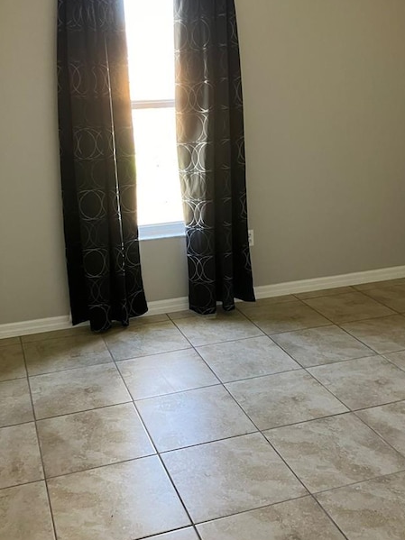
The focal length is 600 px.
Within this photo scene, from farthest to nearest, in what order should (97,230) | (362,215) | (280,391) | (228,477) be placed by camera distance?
(362,215), (97,230), (280,391), (228,477)

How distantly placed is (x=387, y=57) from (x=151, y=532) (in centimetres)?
322

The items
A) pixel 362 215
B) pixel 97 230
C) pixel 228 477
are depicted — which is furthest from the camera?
pixel 362 215

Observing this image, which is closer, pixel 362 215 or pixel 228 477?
pixel 228 477

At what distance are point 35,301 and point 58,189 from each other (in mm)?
683

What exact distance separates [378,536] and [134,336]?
1.86 meters

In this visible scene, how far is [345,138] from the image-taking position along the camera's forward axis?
3.95m

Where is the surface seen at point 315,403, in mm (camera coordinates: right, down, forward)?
(514, 609, 2776)

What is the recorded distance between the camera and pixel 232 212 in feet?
12.2

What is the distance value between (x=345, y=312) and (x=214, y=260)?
2.95 feet

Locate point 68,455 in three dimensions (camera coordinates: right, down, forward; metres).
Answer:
(-0.54, 0.75, 2.43)

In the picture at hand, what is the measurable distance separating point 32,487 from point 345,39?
10.2 ft

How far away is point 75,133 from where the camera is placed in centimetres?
325

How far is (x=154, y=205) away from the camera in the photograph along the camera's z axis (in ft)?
12.4

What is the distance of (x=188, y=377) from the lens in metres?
3.04

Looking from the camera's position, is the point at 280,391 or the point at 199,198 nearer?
the point at 280,391

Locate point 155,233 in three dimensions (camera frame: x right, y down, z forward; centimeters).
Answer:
(-29, -23, 376)

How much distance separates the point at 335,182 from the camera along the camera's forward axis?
4.02 meters

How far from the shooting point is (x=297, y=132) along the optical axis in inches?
151

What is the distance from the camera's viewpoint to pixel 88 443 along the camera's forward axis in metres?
2.51

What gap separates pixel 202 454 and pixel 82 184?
5.40 ft

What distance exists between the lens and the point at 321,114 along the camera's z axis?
12.6ft
